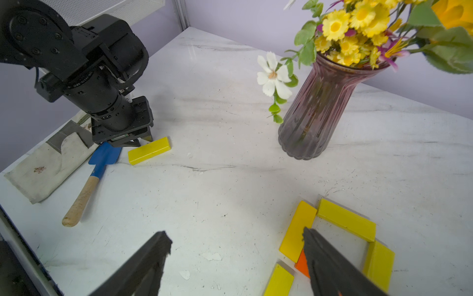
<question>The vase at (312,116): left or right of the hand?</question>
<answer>right</answer>
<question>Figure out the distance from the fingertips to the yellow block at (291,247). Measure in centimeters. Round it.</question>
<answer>23 cm</answer>
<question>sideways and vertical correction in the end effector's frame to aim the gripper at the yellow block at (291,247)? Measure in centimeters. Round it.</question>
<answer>right by 9 cm, then down by 17 cm</answer>
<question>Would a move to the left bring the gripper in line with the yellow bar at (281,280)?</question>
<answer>no</answer>
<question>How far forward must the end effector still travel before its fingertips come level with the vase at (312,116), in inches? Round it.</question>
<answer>8 in</answer>
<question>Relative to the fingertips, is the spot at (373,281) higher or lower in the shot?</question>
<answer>lower</answer>
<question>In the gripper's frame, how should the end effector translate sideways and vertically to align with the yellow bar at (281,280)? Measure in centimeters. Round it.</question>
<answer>right by 7 cm, then down by 20 cm</answer>
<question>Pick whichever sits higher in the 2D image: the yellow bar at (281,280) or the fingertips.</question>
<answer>the fingertips</answer>
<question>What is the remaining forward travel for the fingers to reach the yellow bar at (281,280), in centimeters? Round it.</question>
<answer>8 cm</answer>
